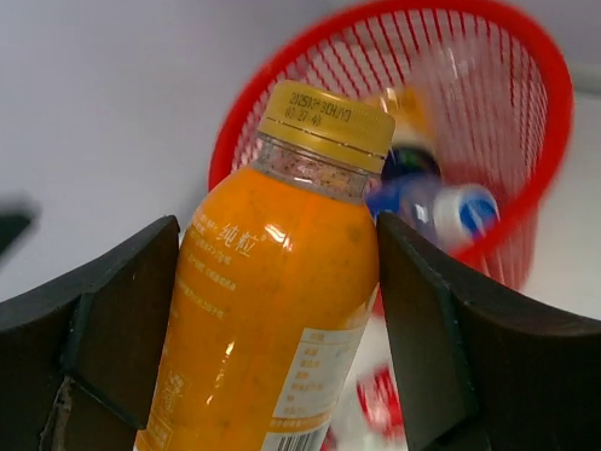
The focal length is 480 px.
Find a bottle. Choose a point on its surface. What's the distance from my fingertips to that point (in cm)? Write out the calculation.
Where the fingertips would meet: at (278, 226), depth ≈ 14.9 cm
Bottle: at (269, 318), depth ≈ 11.9 cm
Ahead = object depth − fingertip depth = 11.9 − 14.9 = -3.0 cm
Right of the fingertips ≈ -0.1 cm
Down from the fingertips ≈ 1.9 cm
Total distance = √(ahead² + right² + down²) = √((-3.0)² + (-0.1)² + 1.9²) = 3.6 cm
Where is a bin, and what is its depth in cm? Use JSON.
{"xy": [535, 113], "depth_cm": 31.7}
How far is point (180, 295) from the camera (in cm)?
12.8
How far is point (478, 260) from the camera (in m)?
0.241
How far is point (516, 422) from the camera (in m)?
0.060
